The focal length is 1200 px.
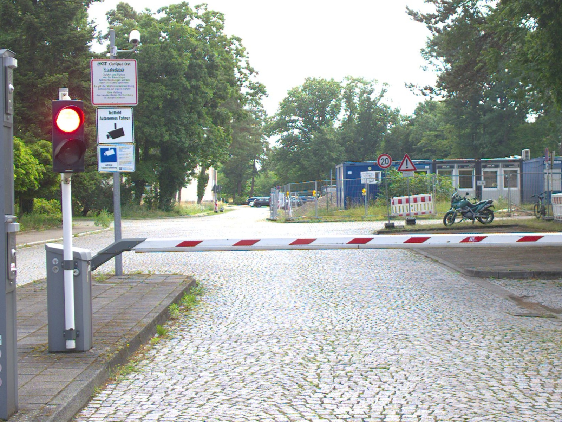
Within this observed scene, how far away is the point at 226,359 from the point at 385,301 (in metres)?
6.81

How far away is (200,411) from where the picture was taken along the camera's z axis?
831 centimetres

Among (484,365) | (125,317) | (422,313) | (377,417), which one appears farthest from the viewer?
(422,313)

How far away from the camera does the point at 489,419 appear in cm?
791

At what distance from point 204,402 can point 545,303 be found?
33.3 ft

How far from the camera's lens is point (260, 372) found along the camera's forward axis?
391 inches

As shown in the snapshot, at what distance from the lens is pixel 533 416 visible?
26.0 ft

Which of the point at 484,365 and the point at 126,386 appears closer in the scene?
the point at 126,386

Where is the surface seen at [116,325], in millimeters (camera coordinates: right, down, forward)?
(-1690, 1164, 12385)

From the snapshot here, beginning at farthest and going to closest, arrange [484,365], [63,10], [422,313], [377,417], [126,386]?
1. [63,10]
2. [422,313]
3. [484,365]
4. [126,386]
5. [377,417]

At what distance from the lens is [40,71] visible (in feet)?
192

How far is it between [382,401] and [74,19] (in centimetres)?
5348

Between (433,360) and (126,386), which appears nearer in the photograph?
(126,386)

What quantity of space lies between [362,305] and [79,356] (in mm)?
7097

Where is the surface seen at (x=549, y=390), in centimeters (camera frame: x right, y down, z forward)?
(200, 133, 895)

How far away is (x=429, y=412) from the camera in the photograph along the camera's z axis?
8.08 m

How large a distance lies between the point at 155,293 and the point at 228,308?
1074 millimetres

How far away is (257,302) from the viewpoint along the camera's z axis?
54.6ft

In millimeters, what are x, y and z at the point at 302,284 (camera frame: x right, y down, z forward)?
(362, 1222, 20113)

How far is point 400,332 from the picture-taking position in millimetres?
13021

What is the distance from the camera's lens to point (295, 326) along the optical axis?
1364cm

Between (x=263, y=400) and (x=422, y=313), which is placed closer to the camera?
(x=263, y=400)

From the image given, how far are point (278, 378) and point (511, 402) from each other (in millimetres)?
1989
